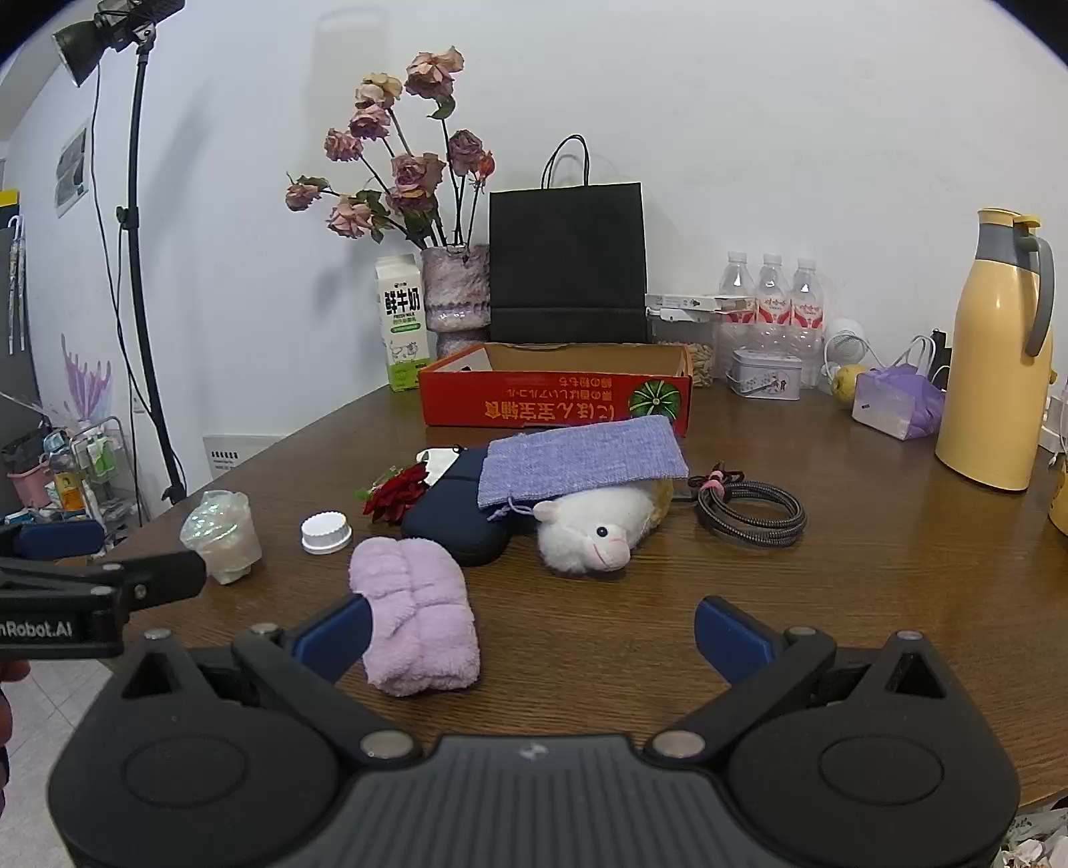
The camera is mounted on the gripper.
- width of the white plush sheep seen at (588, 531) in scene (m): 0.053
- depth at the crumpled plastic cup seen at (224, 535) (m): 0.297
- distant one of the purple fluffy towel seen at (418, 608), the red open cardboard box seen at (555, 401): red open cardboard box
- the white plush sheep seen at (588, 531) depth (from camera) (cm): 29.8
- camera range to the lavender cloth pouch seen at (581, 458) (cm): 34.8
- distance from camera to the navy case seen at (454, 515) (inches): 13.3
